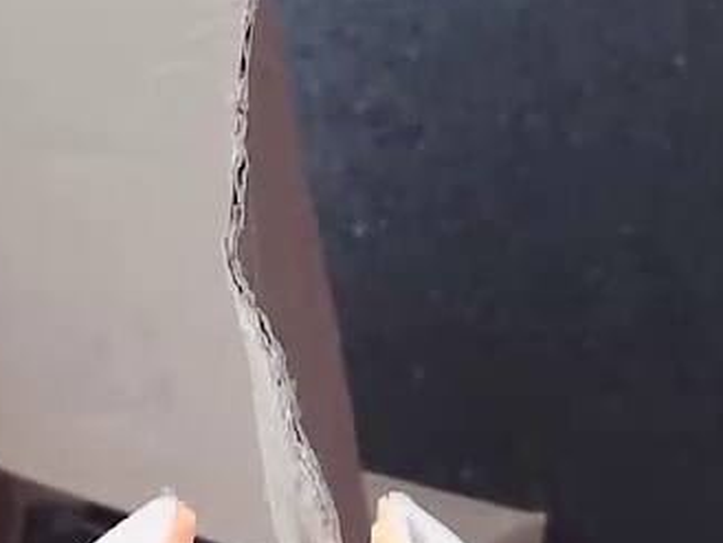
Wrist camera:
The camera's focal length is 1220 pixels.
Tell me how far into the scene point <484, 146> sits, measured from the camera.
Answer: about 0.301 m
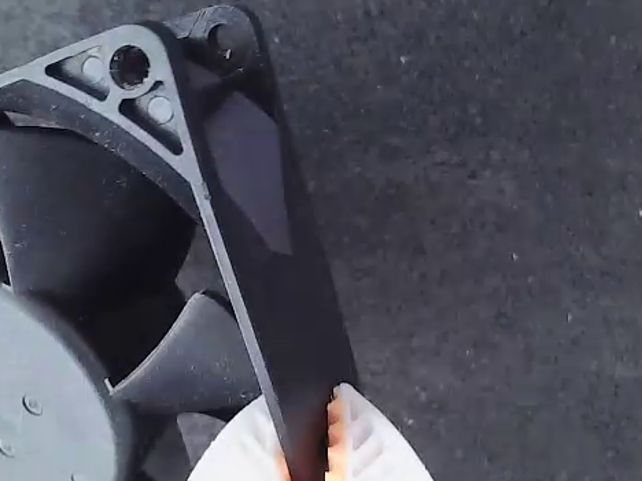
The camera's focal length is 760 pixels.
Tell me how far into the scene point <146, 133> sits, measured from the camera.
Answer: about 0.110 m
